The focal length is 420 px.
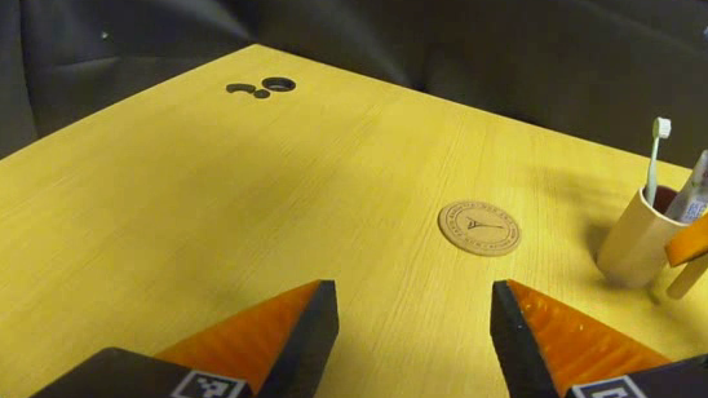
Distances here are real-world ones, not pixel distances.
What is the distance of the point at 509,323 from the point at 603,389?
0.175 ft

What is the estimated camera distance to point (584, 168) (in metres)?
0.571

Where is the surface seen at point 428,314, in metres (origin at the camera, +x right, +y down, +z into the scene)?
(0.056, 0.110, 0.327)

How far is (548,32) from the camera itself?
1.685 ft

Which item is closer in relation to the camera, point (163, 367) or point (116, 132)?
point (163, 367)

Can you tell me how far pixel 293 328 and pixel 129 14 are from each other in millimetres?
703

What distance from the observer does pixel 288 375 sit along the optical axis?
10.7 centimetres

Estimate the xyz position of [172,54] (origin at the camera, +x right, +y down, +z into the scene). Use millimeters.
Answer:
(-347, -276, 672)

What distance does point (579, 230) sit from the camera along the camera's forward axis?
1.460ft

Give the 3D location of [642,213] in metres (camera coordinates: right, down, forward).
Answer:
(0.272, 0.032, 0.330)

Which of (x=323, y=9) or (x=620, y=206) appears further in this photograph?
(x=323, y=9)

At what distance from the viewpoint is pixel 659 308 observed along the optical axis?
0.337 metres

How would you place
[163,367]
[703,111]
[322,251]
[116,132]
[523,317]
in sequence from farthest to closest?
[703,111], [116,132], [322,251], [523,317], [163,367]

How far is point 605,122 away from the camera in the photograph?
596 millimetres

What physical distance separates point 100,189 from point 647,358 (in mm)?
438

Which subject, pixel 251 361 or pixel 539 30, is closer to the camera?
pixel 251 361

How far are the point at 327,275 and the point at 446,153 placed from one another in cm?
28.8

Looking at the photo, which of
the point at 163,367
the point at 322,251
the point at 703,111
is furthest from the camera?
the point at 703,111

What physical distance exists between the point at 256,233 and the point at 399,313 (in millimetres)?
149

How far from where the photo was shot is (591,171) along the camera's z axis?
22.33 inches

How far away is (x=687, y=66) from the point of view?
1.500ft

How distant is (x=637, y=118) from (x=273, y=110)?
59.0 cm

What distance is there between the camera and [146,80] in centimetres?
67.0
